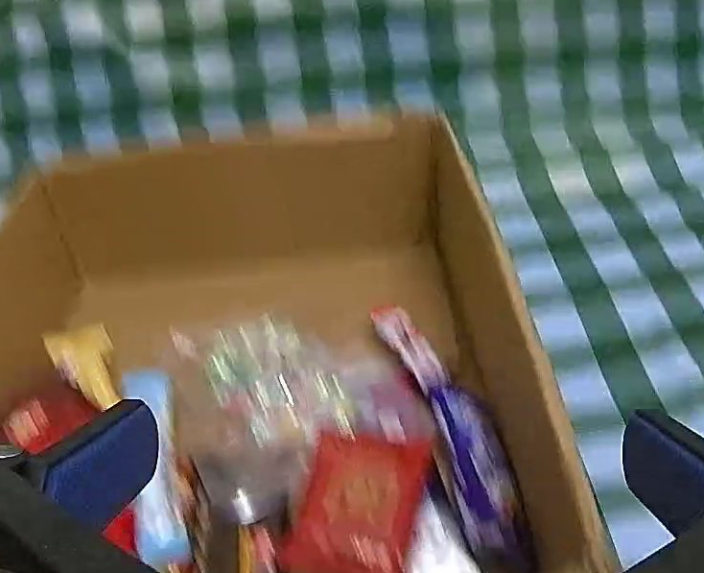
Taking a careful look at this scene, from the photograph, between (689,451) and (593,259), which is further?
(593,259)

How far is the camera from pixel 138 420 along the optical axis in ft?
0.39

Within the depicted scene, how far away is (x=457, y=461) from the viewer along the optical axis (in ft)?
1.06

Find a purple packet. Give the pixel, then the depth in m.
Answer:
[476,471], 0.314 m

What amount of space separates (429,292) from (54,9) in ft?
1.50

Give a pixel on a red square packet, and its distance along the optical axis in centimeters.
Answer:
(359,505), 31.0 centimeters

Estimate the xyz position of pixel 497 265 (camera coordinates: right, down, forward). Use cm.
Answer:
(6.6, -0.9, 32.1)

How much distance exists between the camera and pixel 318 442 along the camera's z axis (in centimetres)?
33.4

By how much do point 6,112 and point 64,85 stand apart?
73 mm

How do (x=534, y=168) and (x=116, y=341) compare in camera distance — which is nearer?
(x=116, y=341)

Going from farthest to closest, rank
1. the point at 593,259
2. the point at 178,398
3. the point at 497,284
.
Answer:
the point at 593,259
the point at 178,398
the point at 497,284

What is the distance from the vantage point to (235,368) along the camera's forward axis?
41.4cm

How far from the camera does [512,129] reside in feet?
2.13

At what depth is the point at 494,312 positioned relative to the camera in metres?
0.33

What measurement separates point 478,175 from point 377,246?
0.16 m

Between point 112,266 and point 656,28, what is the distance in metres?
0.53

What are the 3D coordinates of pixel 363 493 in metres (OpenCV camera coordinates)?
(0.005, 0.093, 0.314)

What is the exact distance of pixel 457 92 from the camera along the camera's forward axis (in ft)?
2.10

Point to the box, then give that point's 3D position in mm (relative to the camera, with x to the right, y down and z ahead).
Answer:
(494, 289), at (66, 2, 331)

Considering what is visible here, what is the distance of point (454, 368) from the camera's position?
39.9cm
